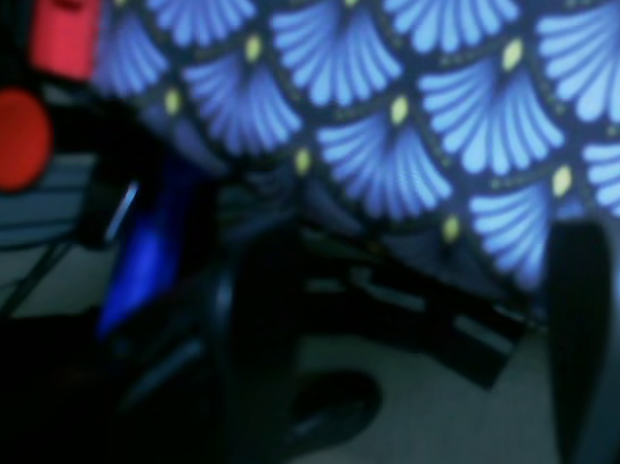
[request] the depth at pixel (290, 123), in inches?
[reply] approximately 6.0in
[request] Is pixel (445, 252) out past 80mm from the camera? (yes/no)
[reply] yes
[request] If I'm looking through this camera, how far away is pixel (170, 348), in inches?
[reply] approximately 3.2in
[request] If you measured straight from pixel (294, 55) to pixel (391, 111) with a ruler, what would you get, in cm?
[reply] approximately 2.7cm
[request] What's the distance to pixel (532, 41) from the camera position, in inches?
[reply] approximately 5.0in
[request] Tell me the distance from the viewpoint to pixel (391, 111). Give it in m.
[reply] approximately 0.141m
